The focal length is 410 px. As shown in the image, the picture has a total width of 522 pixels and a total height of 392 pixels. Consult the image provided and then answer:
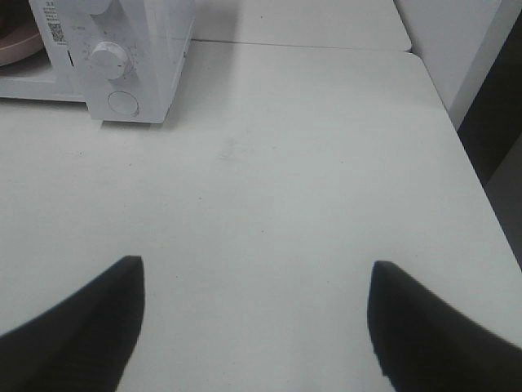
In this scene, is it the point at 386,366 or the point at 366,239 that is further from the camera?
the point at 366,239

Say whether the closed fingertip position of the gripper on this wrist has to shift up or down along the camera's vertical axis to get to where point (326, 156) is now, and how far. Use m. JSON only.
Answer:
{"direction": "up", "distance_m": 0.062}

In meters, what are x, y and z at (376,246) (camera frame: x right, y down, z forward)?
(0.120, 0.068, 0.426)

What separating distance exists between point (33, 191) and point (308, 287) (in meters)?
0.320

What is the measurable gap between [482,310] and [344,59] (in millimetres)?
440

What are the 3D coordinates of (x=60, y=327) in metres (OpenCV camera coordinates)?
(-0.036, 0.027, 0.075)

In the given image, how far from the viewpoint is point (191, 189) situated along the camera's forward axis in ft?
1.536

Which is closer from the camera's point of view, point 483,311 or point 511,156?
point 483,311

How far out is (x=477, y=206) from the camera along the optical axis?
47.0 cm

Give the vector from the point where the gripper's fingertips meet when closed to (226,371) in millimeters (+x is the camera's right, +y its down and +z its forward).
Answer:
(-28, 125, 216)

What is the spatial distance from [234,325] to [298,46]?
1.626 ft

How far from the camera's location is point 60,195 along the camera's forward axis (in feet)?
1.492

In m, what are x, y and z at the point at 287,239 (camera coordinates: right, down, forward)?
(0.028, 0.061, 0.427)

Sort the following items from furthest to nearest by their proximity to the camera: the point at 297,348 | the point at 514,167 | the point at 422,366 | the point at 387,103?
the point at 514,167, the point at 387,103, the point at 297,348, the point at 422,366

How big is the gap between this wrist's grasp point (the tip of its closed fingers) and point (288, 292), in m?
0.277

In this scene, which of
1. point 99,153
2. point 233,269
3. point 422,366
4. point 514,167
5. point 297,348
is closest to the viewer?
point 422,366

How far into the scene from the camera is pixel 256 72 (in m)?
0.639

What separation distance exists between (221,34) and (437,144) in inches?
15.85

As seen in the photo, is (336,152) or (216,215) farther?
(336,152)

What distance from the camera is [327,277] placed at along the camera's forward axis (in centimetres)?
39.9

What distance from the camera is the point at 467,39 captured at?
55.6 centimetres

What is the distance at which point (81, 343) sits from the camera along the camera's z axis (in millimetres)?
72

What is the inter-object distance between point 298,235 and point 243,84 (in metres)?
0.282

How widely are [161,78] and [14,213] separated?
21.8 centimetres

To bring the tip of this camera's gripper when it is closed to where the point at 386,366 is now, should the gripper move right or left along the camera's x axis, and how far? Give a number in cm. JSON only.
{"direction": "right", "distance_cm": 3.4}

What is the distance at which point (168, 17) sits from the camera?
516mm

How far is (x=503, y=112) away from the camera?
1.110m
